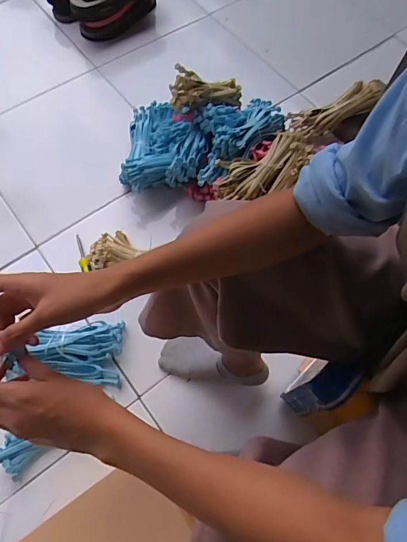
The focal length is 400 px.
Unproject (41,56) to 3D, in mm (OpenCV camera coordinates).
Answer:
(-479, -634, 1190)

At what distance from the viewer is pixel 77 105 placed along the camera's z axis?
3.803 ft

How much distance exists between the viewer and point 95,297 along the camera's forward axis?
0.34 m

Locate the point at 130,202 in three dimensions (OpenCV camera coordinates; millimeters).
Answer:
(-176, -165, 965)

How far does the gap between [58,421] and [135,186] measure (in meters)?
0.60

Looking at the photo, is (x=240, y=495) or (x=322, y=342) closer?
(x=240, y=495)

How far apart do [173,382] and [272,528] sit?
501 mm

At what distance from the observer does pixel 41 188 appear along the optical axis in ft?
4.51

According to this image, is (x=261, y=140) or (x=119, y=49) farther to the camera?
(x=119, y=49)

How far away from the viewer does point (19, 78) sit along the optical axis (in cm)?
122.2

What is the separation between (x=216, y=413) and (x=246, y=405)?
5.9 centimetres

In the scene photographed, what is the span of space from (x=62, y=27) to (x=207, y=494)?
1.26 metres

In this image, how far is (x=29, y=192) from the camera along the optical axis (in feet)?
4.54

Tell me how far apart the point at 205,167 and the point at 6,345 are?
1.962 feet

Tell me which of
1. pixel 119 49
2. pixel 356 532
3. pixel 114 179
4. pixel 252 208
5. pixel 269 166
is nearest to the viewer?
pixel 356 532

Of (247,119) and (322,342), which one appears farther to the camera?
(247,119)

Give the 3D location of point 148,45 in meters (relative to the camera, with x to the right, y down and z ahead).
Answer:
(-0.152, -0.627, 1.117)

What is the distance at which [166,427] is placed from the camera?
0.74 metres

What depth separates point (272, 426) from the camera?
0.74 m

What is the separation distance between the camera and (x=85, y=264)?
0.84 metres

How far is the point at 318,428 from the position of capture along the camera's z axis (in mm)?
730

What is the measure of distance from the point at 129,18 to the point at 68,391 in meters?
1.11

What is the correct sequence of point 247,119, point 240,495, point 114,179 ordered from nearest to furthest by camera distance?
point 240,495, point 247,119, point 114,179
